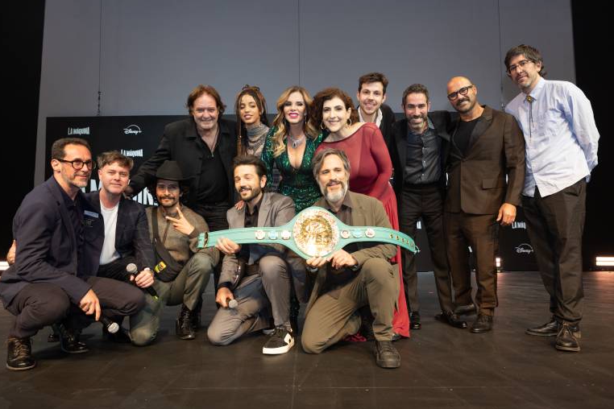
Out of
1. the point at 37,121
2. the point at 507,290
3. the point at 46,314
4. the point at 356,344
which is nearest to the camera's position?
the point at 46,314

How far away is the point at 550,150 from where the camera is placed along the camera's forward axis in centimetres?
241

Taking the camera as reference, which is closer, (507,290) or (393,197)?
(393,197)

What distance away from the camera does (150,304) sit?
247 centimetres

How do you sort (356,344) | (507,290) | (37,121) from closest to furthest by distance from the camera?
(356,344) → (507,290) → (37,121)

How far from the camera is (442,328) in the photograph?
2.68 metres

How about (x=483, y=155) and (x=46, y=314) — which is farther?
(x=483, y=155)

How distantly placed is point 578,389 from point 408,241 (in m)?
1.04

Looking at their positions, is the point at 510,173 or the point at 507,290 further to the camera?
the point at 507,290

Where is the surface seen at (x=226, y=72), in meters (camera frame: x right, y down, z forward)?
(-1.29, -2.12, 6.39)

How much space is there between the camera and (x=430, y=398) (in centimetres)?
153

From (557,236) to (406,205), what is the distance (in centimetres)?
95

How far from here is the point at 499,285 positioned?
4.82 meters

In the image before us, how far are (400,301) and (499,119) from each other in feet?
4.43

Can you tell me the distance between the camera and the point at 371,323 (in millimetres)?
2413

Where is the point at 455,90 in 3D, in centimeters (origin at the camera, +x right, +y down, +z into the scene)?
(98, -75, 261)

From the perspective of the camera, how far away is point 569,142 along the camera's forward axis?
2.39 metres

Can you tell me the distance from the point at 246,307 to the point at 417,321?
1.17 metres

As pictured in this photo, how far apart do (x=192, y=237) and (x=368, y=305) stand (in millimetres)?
1246

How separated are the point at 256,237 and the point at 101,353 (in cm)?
107

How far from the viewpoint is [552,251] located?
2.46 metres

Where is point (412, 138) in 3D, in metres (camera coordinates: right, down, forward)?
(0.76, -0.47, 2.86)

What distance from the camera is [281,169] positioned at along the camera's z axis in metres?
2.73
